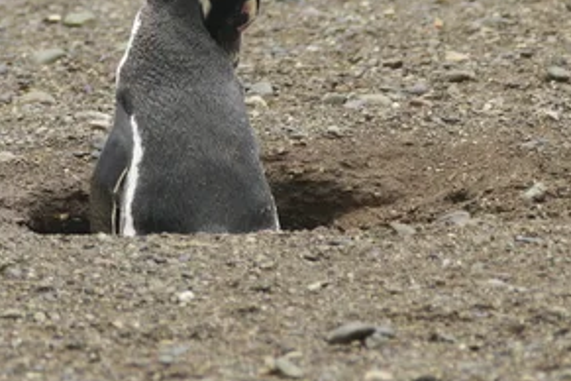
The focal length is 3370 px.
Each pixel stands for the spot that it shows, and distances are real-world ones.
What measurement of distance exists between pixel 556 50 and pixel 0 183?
2002 millimetres

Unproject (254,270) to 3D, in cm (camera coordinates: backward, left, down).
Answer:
(-661, 6, 16)

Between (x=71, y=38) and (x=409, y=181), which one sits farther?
(x=71, y=38)

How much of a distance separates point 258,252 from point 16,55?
3.44 meters

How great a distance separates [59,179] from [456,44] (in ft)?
6.07

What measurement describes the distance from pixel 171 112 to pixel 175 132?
70mm

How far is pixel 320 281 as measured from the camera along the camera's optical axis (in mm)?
6522

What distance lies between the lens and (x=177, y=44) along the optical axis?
745 cm

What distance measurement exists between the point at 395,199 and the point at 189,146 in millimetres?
1072

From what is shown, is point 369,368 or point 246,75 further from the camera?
point 246,75

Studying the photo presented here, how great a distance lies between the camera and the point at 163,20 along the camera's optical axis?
7512 mm

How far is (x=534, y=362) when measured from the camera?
584 centimetres

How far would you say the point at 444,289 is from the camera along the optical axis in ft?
21.1

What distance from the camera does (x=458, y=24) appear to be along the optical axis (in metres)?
10.1

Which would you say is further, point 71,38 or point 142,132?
point 71,38

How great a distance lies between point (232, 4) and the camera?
24.7 ft

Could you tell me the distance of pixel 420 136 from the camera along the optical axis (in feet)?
28.1

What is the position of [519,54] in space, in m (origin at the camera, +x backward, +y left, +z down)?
(-9.52, -0.66, -0.38)

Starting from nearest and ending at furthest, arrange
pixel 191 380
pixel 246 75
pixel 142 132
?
pixel 191 380 → pixel 142 132 → pixel 246 75

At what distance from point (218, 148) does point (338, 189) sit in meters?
1.09

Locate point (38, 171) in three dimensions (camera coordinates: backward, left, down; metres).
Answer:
(-8.37, 0.61, -0.05)

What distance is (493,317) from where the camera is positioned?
20.3 ft

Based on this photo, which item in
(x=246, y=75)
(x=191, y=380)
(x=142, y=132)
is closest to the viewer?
(x=191, y=380)
